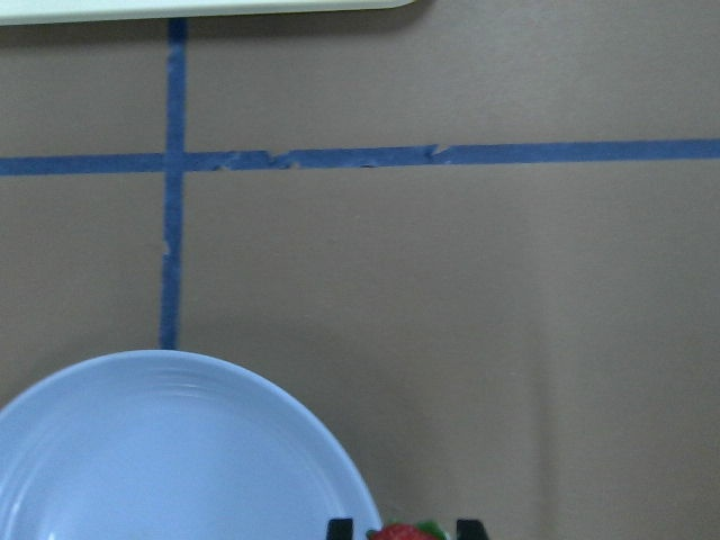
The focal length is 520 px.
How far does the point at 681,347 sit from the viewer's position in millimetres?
239

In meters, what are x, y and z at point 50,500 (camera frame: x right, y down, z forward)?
(-0.146, 0.109, 0.243)

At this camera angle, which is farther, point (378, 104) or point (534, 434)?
point (378, 104)

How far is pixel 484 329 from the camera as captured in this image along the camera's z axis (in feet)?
0.804

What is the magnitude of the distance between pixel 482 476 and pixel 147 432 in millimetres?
158

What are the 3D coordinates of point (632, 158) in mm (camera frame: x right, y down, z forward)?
(130, -53, 249)

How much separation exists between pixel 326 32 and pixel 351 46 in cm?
1.5

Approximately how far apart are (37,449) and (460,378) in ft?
0.653

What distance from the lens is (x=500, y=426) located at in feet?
0.787

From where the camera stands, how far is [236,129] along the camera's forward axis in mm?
264

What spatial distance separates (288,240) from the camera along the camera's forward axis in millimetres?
256

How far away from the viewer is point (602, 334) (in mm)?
242

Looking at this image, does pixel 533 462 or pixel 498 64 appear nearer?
pixel 533 462

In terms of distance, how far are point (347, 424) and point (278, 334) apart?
0.175 ft

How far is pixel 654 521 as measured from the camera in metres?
0.231

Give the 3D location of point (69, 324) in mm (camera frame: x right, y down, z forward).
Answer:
(-145, 28, 258)

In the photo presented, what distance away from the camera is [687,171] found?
246 millimetres

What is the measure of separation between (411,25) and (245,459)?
22.8 cm

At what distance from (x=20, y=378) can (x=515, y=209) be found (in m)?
0.257

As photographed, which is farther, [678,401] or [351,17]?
[351,17]

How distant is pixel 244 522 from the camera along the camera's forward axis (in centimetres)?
23.9
